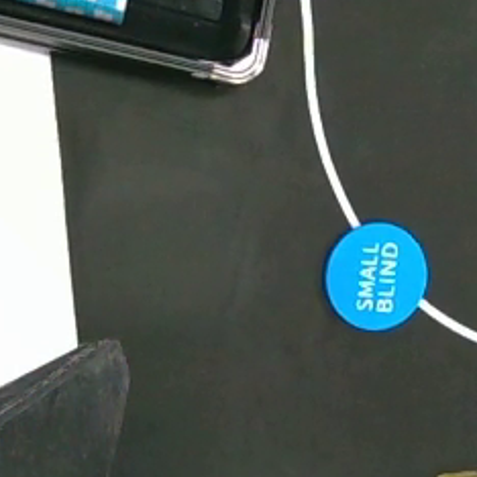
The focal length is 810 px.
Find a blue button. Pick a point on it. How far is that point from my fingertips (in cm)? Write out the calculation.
Where the fingertips would meet: at (331, 368), depth ≈ 14.9 cm
Blue button: at (378, 261), depth ≈ 37.3 cm
Forward = object depth - fingertip depth = 37.3 - 14.9 = 22.4 cm
Right of the fingertips ≈ 1.4 cm
Down from the fingertips ≈ -2.4 cm
Distance = sqrt(forward^2 + right^2 + down^2) = sqrt(22.4^2 + 1.4^2 + (-2.4)^2) = 22.6 cm
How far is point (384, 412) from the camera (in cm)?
38.7
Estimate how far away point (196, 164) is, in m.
0.343
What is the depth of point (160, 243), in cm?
34.1
